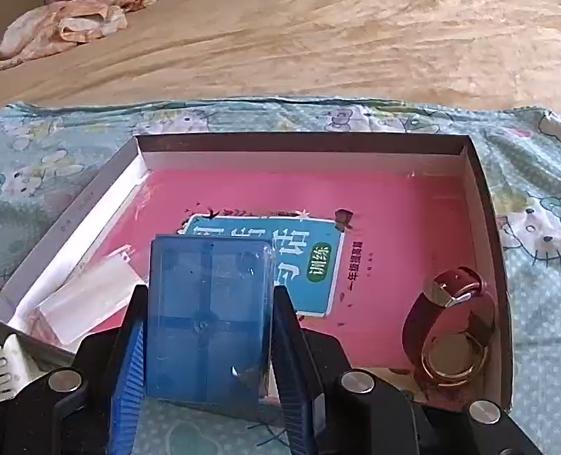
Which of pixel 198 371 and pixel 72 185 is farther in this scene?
pixel 72 185

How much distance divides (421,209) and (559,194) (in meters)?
0.123

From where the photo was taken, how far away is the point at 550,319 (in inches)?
8.79

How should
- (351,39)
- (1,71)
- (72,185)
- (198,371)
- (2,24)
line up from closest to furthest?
(198,371) < (72,185) < (351,39) < (1,71) < (2,24)

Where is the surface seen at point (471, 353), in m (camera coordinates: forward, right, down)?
(0.212, 0.105, 0.069)

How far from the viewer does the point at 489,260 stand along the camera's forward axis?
24.1 centimetres

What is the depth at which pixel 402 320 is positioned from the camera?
0.807 feet

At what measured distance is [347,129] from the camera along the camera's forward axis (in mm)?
406

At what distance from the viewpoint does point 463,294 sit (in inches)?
6.76

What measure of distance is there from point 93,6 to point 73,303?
1001 millimetres

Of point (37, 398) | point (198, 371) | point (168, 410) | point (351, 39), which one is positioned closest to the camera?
point (37, 398)

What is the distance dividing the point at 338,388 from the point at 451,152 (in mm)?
293

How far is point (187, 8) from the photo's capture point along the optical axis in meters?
0.914

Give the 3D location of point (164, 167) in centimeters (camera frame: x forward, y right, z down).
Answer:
(39.6, -10.9, -5.7)

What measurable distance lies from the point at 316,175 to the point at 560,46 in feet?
1.595

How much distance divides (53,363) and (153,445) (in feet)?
0.276

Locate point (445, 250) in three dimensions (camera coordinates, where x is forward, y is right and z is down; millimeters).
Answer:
(280, 113, 17)

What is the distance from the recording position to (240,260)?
0.317 feet

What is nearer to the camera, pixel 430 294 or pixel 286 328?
pixel 286 328

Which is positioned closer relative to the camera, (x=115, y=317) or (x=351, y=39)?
(x=115, y=317)

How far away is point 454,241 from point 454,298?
126mm

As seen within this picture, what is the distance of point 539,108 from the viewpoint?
372 mm

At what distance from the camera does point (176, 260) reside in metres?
0.096
